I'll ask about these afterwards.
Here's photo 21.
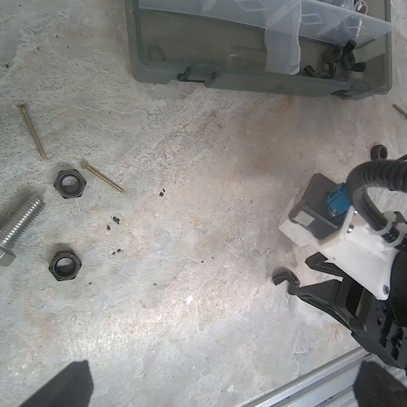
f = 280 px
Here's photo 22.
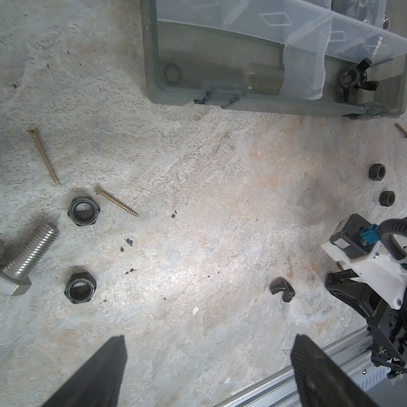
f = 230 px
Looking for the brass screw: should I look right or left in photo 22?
left

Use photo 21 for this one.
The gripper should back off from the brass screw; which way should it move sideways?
right

